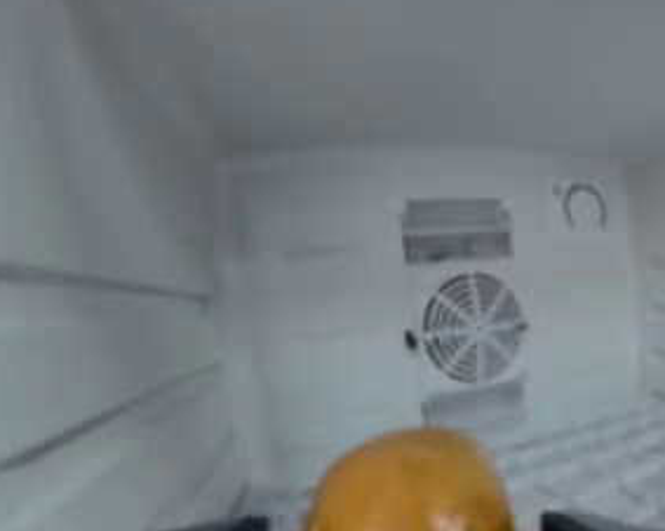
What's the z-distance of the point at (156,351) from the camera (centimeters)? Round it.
14 cm
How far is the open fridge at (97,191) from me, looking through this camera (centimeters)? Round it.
11 cm
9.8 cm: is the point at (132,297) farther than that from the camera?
yes
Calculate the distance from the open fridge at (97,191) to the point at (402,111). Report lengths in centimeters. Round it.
17 cm
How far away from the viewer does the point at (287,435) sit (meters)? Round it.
0.23 m
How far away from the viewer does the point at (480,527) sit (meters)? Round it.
0.06 m
